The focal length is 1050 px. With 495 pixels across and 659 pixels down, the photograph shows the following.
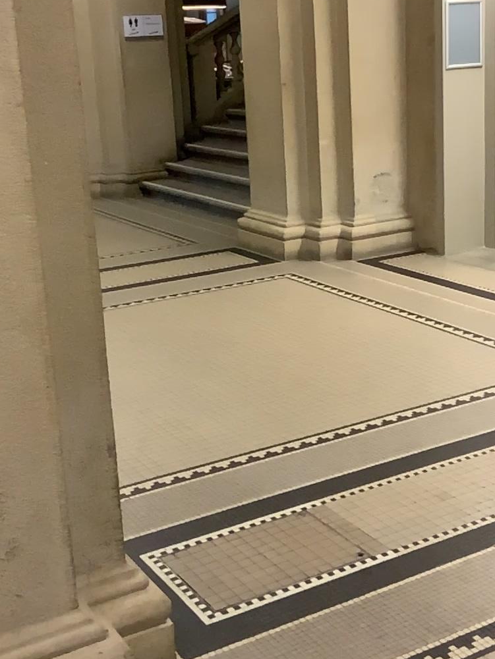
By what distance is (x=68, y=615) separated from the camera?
2.54 m

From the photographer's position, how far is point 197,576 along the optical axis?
10.5 ft

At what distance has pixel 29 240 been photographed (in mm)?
2290

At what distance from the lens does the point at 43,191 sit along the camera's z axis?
231 cm

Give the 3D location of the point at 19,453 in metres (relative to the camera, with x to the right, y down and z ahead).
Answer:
(-0.51, 0.27, 2.39)

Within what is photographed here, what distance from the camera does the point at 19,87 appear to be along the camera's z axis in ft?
7.43

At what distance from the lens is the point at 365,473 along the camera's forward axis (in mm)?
3865

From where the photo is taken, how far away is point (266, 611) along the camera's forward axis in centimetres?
300

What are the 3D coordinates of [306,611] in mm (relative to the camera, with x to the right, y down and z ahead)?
(166, 788, 2989)

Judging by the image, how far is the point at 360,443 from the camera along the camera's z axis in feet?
13.6

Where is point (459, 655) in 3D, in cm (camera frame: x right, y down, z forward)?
(55, 84, 273)

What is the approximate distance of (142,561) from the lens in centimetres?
332
